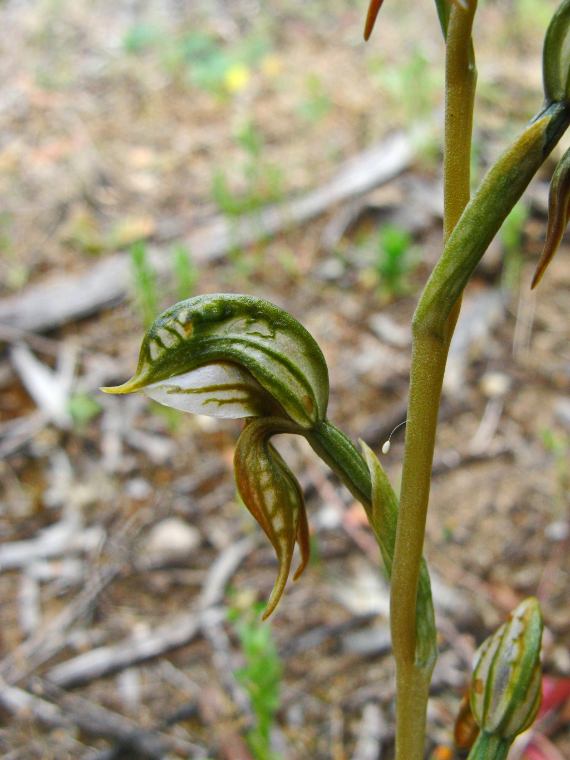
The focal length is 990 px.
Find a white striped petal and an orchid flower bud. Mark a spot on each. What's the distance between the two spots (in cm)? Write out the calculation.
White striped petal: pixel (211, 392), depth ≈ 8.5 cm
Orchid flower bud: pixel (232, 362), depth ≈ 8.4 cm
Gap in the image plane ≈ 0.3 cm
Depth gap = 8.5 − 8.4 = 0.1 cm
Total distance = √(gap in the image plane² + depth gap²) = √(0.3² + 0.1²) = 0.3 cm
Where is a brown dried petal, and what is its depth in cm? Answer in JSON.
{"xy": [273, 496], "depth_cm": 8.7}
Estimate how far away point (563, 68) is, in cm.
7.6
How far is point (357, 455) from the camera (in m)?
0.087
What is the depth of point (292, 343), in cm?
8.4
